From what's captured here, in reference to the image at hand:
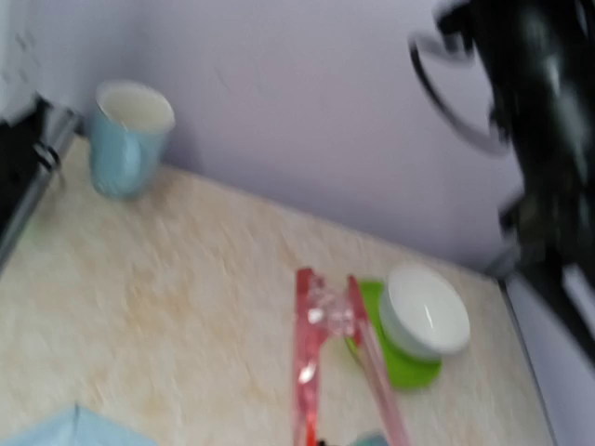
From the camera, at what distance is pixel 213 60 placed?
56.7cm

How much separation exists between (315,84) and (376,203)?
0.223 m

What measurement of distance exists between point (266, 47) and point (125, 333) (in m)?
0.365

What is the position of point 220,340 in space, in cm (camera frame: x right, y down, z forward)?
(-7.3, 11.9, 47.0)

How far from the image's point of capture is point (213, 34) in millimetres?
545

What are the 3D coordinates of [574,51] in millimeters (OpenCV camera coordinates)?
(129, -79, 191)

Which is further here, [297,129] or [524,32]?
[297,129]

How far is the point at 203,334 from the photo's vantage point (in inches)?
18.35

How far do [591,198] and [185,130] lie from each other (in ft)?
1.811

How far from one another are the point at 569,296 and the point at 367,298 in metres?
0.383

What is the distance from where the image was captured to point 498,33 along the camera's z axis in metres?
0.210

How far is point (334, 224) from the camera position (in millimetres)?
752

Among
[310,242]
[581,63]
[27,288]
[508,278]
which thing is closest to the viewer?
[581,63]

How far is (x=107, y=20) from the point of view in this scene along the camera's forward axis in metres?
0.526

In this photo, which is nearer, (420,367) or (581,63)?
(581,63)

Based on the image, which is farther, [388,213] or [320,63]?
[388,213]

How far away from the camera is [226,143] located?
2.130ft

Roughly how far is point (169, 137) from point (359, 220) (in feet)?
1.040

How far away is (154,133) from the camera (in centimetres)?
47.0

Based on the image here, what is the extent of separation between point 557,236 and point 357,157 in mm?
500

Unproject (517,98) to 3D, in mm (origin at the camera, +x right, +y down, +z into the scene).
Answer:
(104, -58, 203)

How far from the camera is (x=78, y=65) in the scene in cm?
56.4

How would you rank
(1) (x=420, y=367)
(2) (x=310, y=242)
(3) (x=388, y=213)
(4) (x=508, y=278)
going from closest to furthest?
1. (1) (x=420, y=367)
2. (2) (x=310, y=242)
3. (3) (x=388, y=213)
4. (4) (x=508, y=278)
